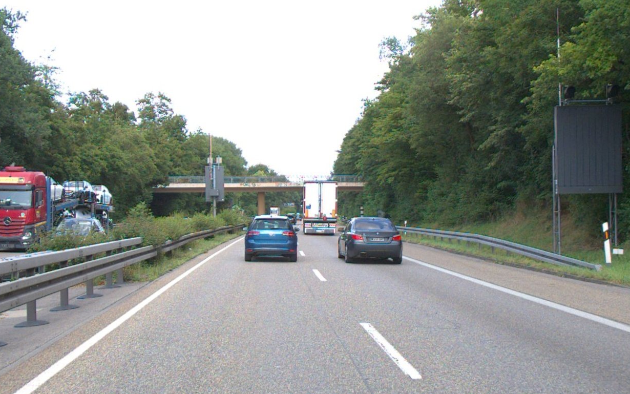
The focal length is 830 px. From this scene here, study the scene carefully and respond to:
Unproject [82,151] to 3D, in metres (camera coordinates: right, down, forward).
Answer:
(-20.23, -3.74, 70.96)

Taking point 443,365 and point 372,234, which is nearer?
point 443,365

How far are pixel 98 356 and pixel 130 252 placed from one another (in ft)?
37.2

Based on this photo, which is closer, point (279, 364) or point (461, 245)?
point (279, 364)

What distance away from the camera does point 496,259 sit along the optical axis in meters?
30.0

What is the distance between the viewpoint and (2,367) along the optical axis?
27.7 ft

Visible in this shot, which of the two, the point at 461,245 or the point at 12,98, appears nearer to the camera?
the point at 461,245

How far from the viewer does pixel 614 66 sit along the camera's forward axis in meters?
25.7

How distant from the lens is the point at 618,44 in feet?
78.0

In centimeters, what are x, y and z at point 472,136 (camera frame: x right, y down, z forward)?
(966, -355, 5163)

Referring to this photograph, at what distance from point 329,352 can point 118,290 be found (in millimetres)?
9098

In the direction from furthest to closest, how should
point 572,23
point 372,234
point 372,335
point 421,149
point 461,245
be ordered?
point 421,149
point 461,245
point 572,23
point 372,234
point 372,335

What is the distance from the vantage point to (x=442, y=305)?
48.7 feet

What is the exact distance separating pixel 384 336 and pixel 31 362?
4573 mm

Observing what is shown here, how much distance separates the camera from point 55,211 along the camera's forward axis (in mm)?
42001

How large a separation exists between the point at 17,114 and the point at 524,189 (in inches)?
1216

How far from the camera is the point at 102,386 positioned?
24.6 feet

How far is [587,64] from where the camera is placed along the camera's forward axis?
24323mm

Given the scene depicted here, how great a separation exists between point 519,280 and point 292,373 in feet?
46.1

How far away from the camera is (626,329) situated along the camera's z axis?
1211 centimetres

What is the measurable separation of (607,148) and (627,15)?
17.7 feet

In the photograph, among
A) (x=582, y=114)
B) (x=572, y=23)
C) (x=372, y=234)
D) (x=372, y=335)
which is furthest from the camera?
(x=572, y=23)

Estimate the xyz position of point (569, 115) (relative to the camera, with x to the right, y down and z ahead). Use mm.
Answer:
(8382, -2573, 27798)
